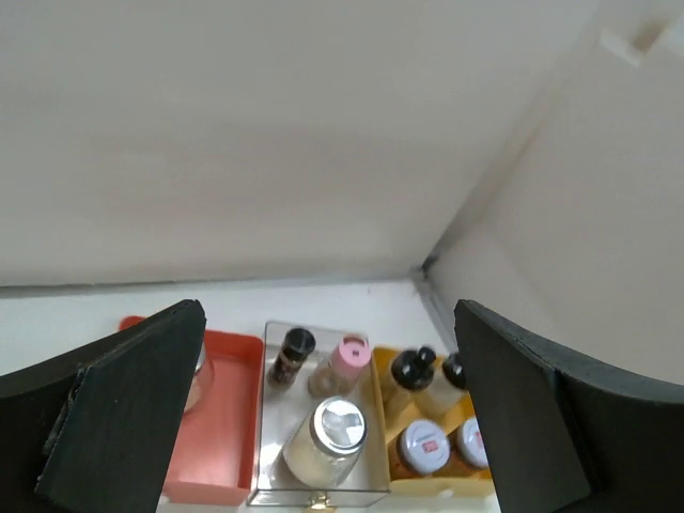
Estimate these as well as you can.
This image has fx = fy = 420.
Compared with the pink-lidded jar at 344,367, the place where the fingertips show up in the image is higher.
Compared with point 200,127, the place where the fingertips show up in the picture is lower.
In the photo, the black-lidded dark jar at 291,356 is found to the left of the gripper.
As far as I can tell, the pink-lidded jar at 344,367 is 54.6 cm from the camera.
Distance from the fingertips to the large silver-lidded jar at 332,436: 37.0 cm.
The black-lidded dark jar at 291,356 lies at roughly 53.7 cm from the camera.
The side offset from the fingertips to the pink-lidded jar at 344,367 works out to 0.6 cm to the right.
